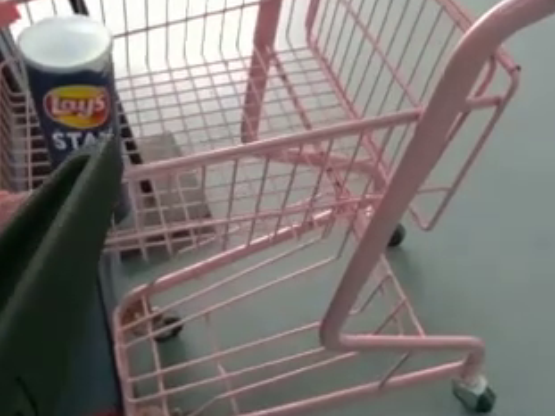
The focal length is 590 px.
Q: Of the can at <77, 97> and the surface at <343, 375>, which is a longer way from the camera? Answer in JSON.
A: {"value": "surface at <343, 375>"}
